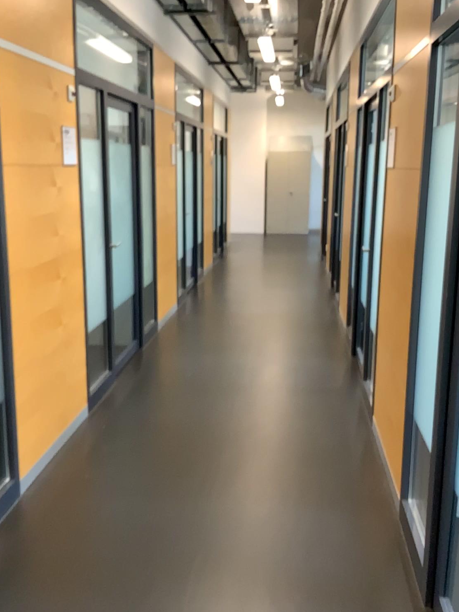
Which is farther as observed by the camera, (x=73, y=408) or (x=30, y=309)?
(x=73, y=408)

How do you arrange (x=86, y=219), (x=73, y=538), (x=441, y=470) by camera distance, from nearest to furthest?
(x=441, y=470)
(x=73, y=538)
(x=86, y=219)

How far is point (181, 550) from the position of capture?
2772 millimetres

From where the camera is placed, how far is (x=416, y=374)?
2.77 m

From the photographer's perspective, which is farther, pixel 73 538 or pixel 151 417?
pixel 151 417

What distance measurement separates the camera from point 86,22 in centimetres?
443

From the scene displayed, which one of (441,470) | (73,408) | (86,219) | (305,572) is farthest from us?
(86,219)

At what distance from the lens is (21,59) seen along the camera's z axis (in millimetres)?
3069

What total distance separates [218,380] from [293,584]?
2.41 m

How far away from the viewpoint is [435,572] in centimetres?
237

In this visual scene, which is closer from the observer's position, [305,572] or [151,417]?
[305,572]

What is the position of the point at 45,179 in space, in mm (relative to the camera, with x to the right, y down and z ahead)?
(-950, -654, 3431)

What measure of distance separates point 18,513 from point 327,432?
181cm

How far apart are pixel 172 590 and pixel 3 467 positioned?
3.41 ft

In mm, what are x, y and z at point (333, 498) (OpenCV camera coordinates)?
(501, 924, 3213)

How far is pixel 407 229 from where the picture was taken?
11.0 ft

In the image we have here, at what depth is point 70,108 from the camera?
144 inches

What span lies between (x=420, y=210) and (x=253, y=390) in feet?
7.07

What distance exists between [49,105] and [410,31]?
1.90 meters

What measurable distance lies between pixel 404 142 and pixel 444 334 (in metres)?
1.43

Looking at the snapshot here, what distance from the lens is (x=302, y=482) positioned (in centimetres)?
336

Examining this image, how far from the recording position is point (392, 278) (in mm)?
3601

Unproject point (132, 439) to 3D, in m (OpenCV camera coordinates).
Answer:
(-0.56, 0.77, 3.86)
